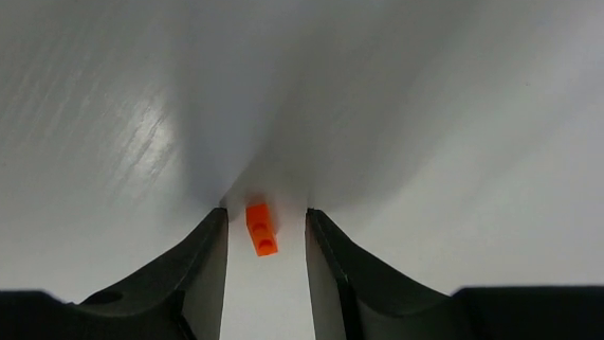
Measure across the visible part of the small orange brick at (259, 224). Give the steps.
Physical size ≈ 1.8 cm
Edge pixels: (255, 204), (266, 255)
Size in the image = sqrt((266 - 255)^2 + (255 - 204)^2) = 52 px
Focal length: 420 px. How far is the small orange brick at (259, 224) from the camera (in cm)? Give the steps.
Distance from the camera = focal length * physical size / size in the image = 420 * 1.8 / 52 = 14.5 cm
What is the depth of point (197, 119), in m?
0.131
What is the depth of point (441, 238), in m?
0.164
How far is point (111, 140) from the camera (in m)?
0.132
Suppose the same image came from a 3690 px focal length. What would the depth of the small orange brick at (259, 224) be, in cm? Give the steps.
Distance from the camera = focal length * physical size / size in the image = 3690 * 1.8 / 52 = 127.7 cm
